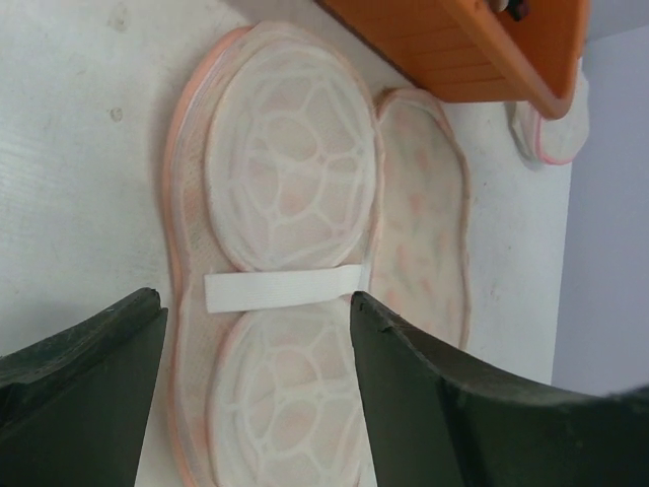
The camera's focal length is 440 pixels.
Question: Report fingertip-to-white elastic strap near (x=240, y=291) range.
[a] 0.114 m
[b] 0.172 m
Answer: a

